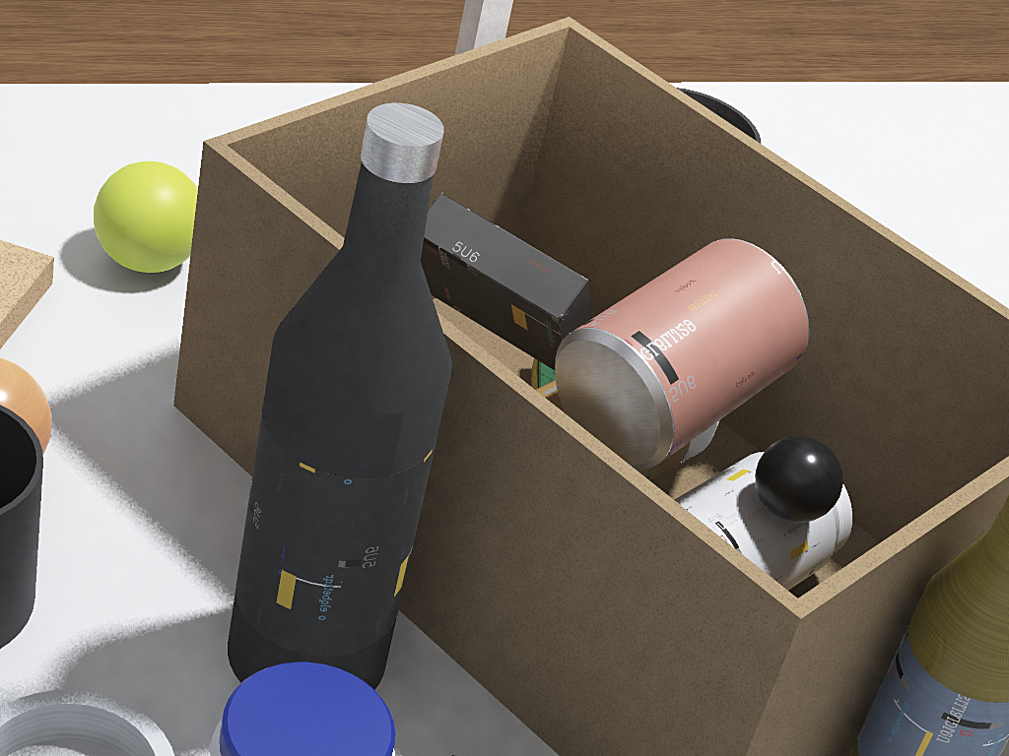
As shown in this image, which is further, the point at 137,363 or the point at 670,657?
the point at 137,363

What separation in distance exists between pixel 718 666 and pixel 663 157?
1.192 ft

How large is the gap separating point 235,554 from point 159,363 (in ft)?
0.490

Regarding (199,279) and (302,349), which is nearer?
(302,349)

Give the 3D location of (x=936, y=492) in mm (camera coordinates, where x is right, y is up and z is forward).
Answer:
(226, -60, 1061)

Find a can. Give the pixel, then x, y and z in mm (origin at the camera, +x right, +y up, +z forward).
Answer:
[682,351], at (82, 12, 930)

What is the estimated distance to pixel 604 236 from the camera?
1.171m

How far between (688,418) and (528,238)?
12.25 inches

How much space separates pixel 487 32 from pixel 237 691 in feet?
4.875

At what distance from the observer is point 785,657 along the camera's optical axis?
0.814 metres

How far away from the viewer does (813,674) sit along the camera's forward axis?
856 millimetres

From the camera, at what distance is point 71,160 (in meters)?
1.237

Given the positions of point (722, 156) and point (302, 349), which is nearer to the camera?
point (302, 349)

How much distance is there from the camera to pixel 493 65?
110.1 cm

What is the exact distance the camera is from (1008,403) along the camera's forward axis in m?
1.008

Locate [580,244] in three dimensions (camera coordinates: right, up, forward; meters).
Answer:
(0.045, 0.078, 1.187)

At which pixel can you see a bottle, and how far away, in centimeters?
[348,428], 82.7 centimeters

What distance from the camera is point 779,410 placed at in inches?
44.11

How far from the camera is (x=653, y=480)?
3.627ft
